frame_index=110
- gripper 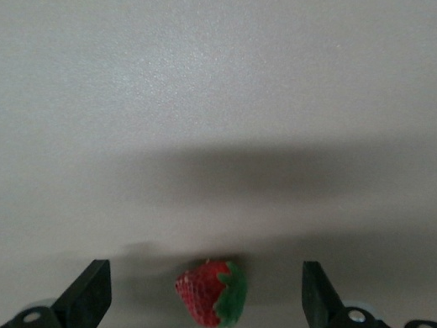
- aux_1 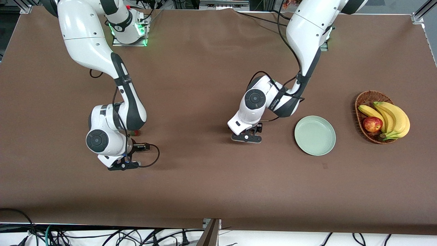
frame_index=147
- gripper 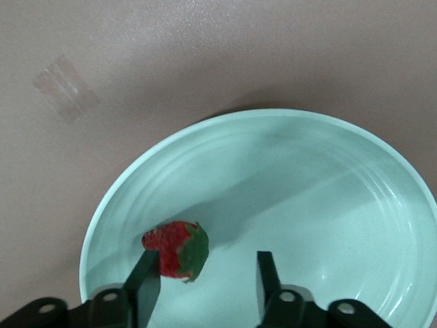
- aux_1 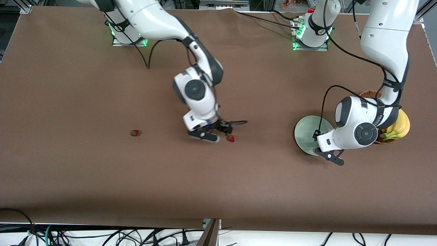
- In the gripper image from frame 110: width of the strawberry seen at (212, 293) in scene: 3 cm.
